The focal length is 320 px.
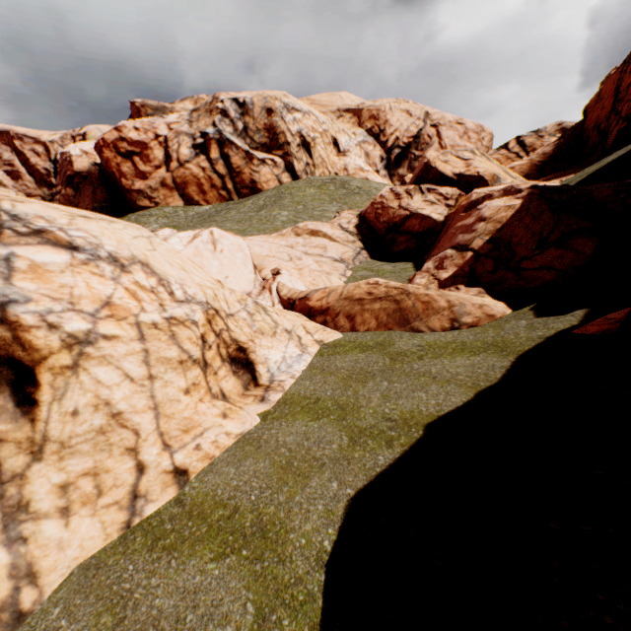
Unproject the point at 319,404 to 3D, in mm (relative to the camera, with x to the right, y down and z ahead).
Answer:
(105, 2116, 7480)

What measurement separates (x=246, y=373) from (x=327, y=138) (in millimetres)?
50404

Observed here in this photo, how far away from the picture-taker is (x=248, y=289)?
13531mm

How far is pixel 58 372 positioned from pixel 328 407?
5.17 metres

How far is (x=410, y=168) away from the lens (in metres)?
61.5

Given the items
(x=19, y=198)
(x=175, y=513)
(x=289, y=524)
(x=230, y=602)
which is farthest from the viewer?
(x=19, y=198)

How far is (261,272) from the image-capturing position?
48.8ft

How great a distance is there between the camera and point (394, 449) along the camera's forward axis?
5.82 meters

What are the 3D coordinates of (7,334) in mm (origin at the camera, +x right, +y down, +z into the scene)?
(-4883, 305, 5000)

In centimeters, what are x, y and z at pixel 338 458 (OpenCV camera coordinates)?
(43, 267, 587)

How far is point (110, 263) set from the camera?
255 inches

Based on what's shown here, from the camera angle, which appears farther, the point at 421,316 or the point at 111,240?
the point at 421,316

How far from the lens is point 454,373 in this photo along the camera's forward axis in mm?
7434

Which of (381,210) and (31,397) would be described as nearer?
(31,397)

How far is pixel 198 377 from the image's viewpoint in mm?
6938

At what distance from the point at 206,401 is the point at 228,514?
2.47m

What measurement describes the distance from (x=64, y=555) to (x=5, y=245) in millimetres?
5141

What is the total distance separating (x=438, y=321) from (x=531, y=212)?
7130 mm

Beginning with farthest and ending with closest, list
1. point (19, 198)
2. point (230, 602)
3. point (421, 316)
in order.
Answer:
point (421, 316)
point (19, 198)
point (230, 602)

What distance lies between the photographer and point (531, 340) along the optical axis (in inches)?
300

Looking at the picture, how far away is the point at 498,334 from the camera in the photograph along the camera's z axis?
28.0ft

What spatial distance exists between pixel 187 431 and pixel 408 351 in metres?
5.92

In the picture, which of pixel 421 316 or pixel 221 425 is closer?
pixel 221 425
